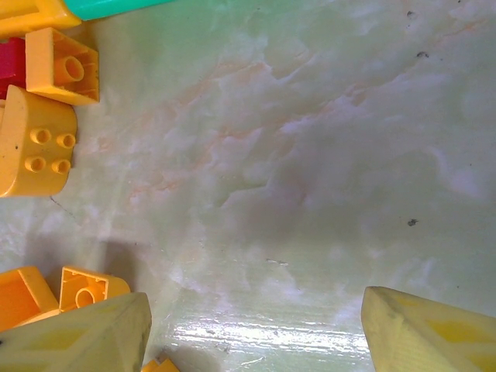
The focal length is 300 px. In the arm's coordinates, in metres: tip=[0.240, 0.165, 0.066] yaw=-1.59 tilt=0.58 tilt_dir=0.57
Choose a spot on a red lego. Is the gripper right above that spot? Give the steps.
Red lego: at (12, 50)
Going straight down, the gripper lands at: (294, 266)
Error right in the image ~ -0.145 m
Error up in the image ~ 0.117 m
Image right, in the arm's axes = (cos(yaw), sin(yaw)) = (cos(-1.59), sin(-1.59)) = (-0.019, -1.000)
Image up, in the arm's axes = (-sin(yaw), cos(yaw)) = (1.000, -0.019)
Move = error right * image right + error up * image up = -0.145 * (-0.019, -1.000) + 0.117 * (1.000, -0.019) = (0.120, 0.143) m
New position = tip + move = (0.240, 0.165) + (0.120, 0.143) = (0.360, 0.308) m
Distance to move = sqrt(0.120**2 + 0.143**2) = 0.187 m
Lined up (within 0.02 m)? 0.187 >= 0.02, so no
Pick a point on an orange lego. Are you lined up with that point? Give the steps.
Orange lego: at (60, 65)
Going straight down, the gripper lands at: (294, 266)
Error right in the image ~ -0.118 m
Error up in the image ~ 0.107 m
Image right, in the arm's axes = (cos(yaw), sin(yaw)) = (cos(-1.59), sin(-1.59)) = (-0.019, -1.000)
Image up, in the arm's axes = (-sin(yaw), cos(yaw)) = (1.000, -0.019)
Move = error right * image right + error up * image up = -0.118 * (-0.019, -1.000) + 0.107 * (1.000, -0.019) = (0.109, 0.116) m
New position = tip + move = (0.240, 0.165) + (0.109, 0.116) = (0.349, 0.281) m
Distance to move = sqrt(0.109**2 + 0.116**2) = 0.159 m
Lined up (within 0.02 m)? 0.159 >= 0.02, so no
